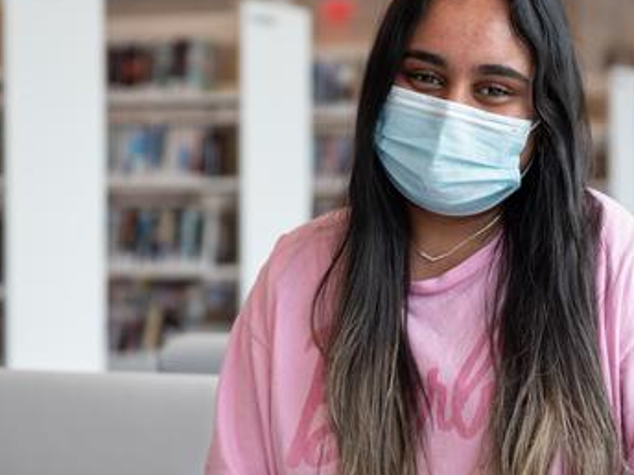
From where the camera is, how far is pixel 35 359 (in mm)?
5483

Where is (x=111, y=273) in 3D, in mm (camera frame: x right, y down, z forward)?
(-889, 155, 6836)

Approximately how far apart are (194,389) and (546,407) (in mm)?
937

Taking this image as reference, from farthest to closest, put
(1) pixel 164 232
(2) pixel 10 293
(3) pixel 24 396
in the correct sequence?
(1) pixel 164 232
(2) pixel 10 293
(3) pixel 24 396

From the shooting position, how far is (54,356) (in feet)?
18.2

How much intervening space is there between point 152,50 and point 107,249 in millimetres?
881

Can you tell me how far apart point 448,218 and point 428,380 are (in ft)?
0.69

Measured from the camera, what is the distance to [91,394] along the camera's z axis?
258 centimetres

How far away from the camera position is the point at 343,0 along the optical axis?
16007 millimetres

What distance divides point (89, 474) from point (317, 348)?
32.8 inches

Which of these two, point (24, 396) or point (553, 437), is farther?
point (24, 396)

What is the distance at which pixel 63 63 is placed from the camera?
561 cm

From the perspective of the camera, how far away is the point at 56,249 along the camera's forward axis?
18.4ft

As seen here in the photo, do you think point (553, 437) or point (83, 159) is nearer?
point (553, 437)

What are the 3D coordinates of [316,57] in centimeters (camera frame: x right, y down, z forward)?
(0, -90, 790)

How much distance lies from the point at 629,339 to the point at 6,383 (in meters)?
1.26

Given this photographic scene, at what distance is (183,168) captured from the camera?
22.0 ft

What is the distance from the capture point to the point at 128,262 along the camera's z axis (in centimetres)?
680

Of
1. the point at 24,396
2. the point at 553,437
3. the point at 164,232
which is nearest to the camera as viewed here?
the point at 553,437

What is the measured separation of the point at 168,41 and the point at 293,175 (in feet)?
2.61

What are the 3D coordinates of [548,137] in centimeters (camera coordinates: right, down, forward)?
(27, -12, 180)

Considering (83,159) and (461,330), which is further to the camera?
(83,159)

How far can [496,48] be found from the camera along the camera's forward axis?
5.77ft
